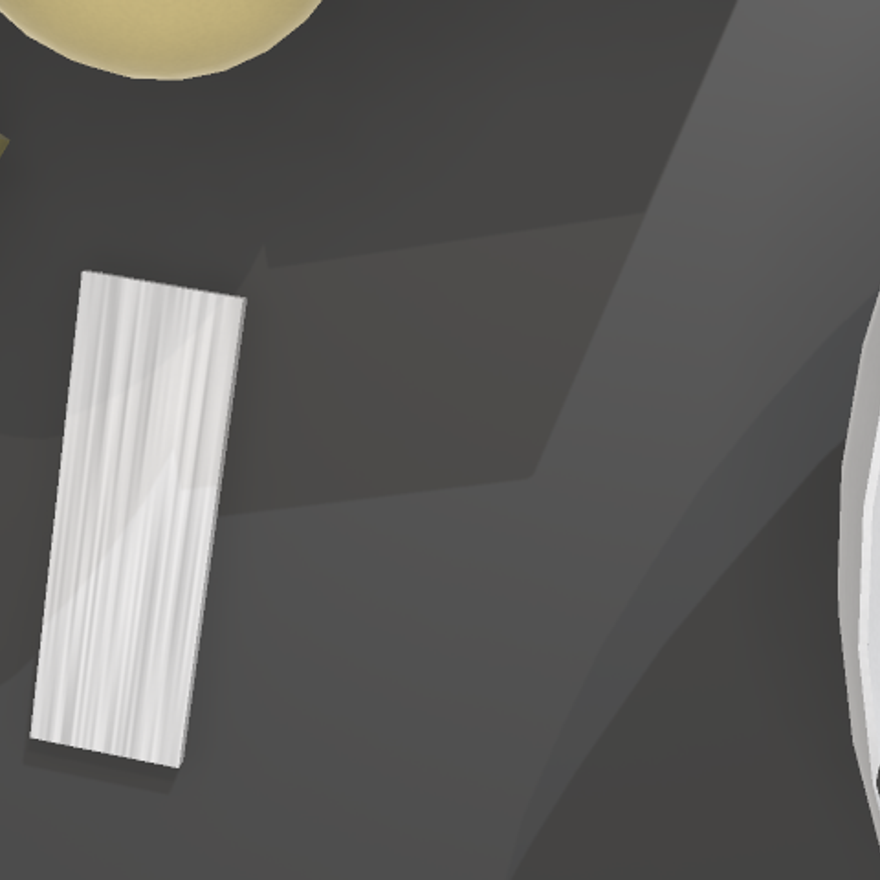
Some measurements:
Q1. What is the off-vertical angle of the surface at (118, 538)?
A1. ~90°

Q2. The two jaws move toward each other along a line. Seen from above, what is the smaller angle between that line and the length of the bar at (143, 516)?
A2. ~80°

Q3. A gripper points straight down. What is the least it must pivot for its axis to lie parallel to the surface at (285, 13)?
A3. ~8°

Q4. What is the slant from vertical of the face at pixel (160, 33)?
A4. ~27°

